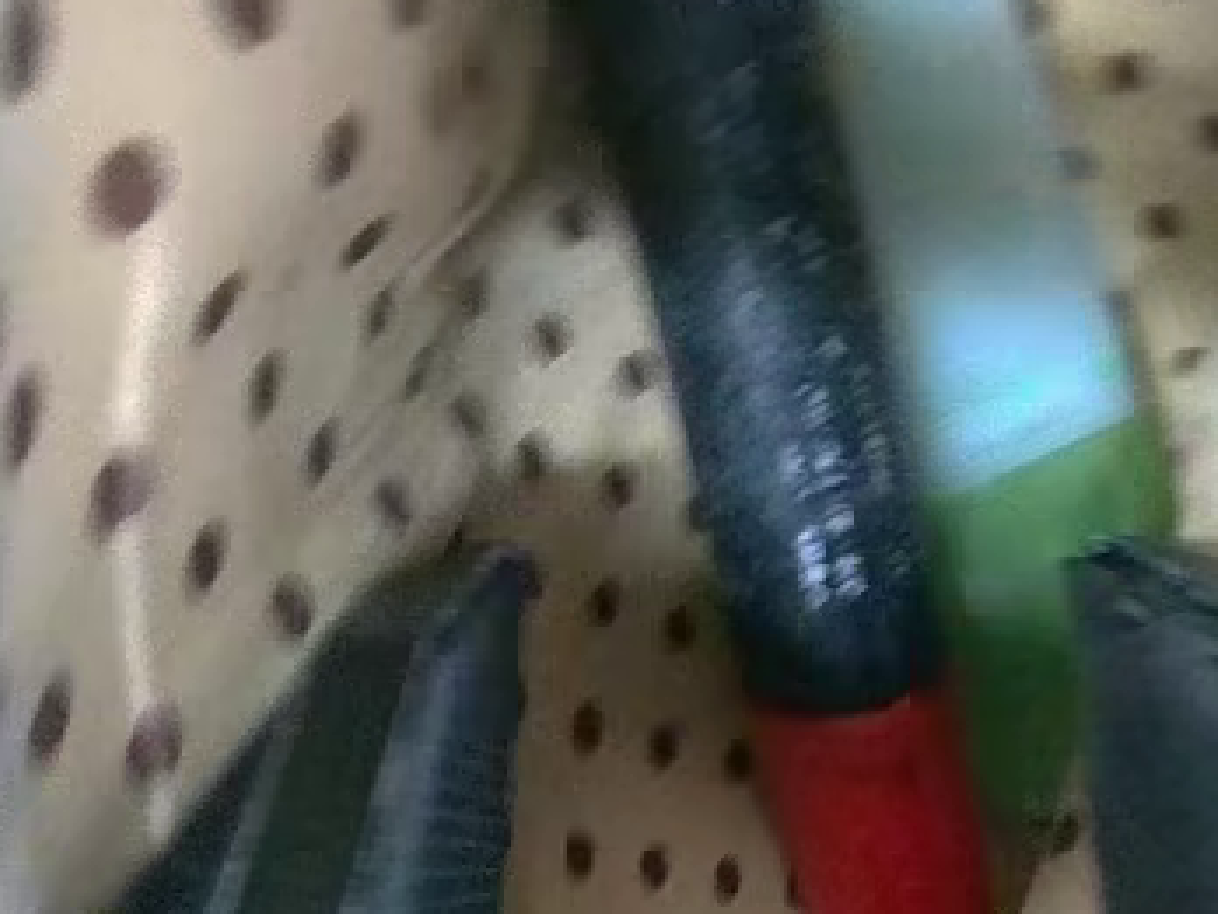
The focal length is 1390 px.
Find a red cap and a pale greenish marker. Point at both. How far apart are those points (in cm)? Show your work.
Red cap: pixel (883, 852), depth ~ 11.0 cm
Pale greenish marker: pixel (988, 285), depth ~ 11.3 cm
Difference in the image plane ~ 4.6 cm
Depth difference = 11.3 - 11.0 = 0.3 cm
Total distance = sqrt(difference in the image plane**2 + depth difference**2) = sqrt(4.6**2 + 0.3**2) = 4.6 cm
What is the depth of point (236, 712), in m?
0.07
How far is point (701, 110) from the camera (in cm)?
10.2
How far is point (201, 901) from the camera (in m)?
0.07
